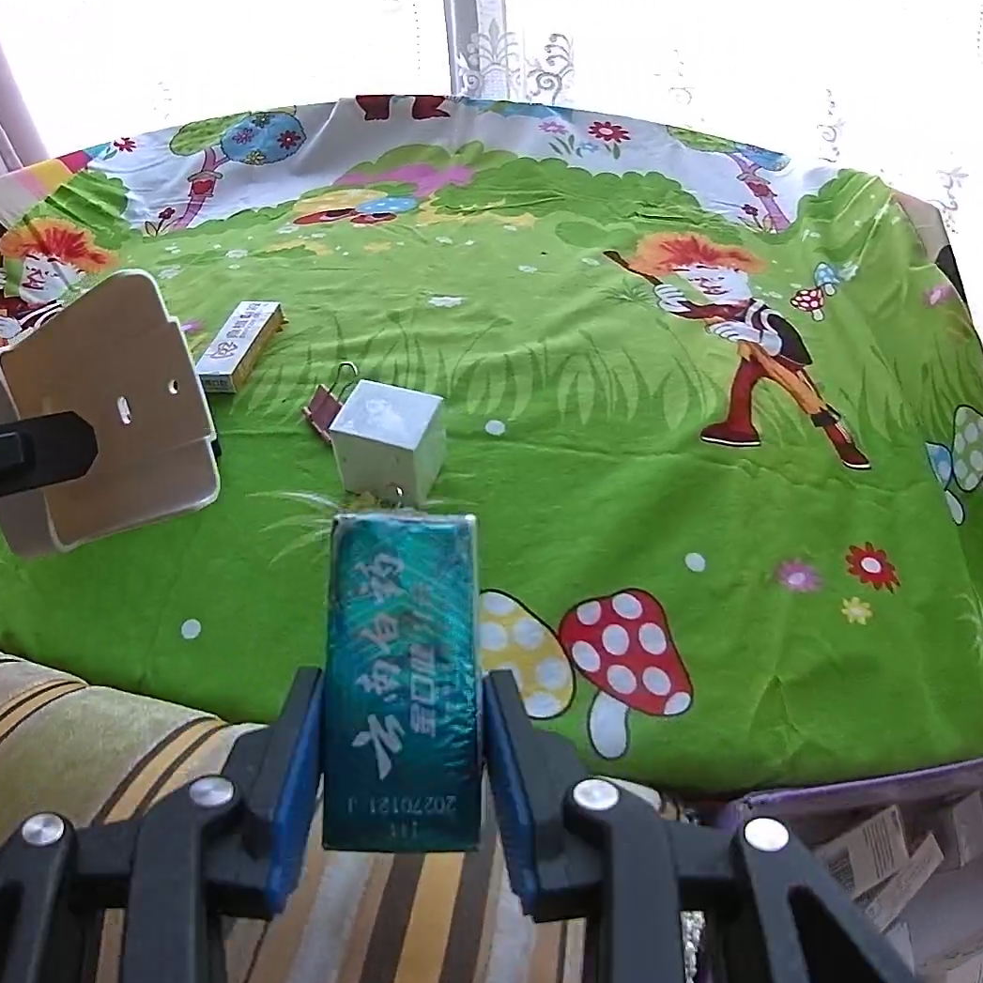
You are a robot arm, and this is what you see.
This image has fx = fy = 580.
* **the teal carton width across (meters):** 0.029
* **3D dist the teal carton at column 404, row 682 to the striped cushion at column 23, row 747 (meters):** 0.139
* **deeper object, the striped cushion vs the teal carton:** striped cushion
